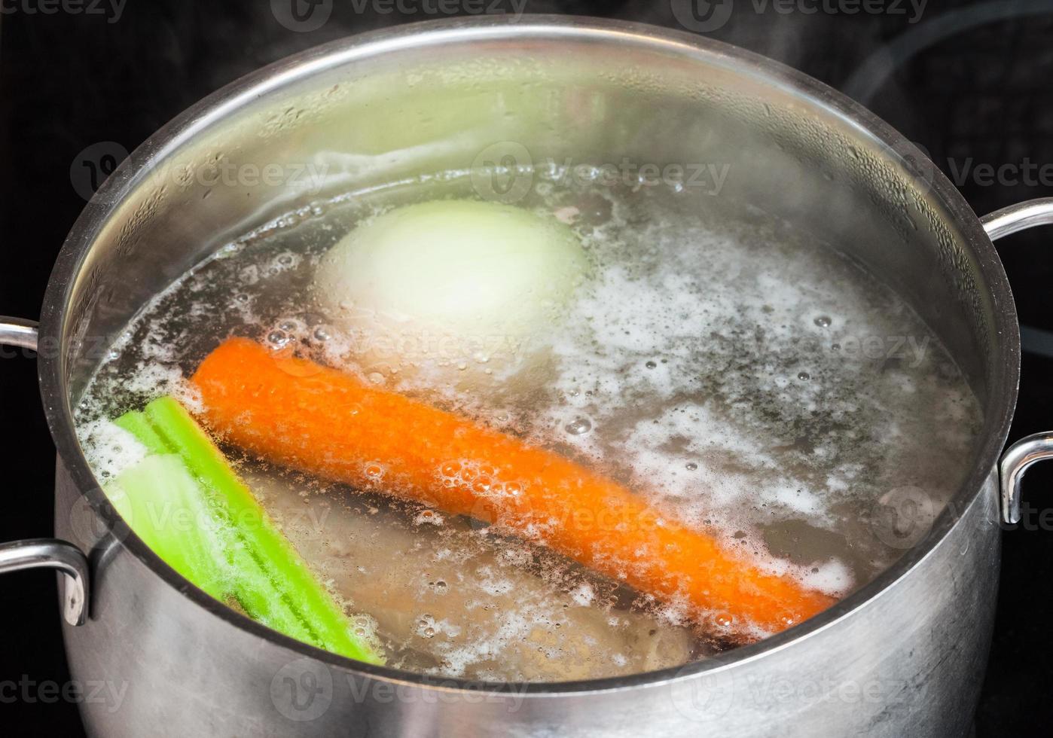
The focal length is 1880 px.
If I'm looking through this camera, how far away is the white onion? 20.7 inches
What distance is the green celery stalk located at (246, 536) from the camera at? 17.9 inches
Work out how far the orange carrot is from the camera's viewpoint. 18.6 inches
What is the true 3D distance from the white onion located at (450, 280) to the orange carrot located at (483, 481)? 3.0 inches
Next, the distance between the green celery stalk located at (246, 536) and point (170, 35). 9.3 inches
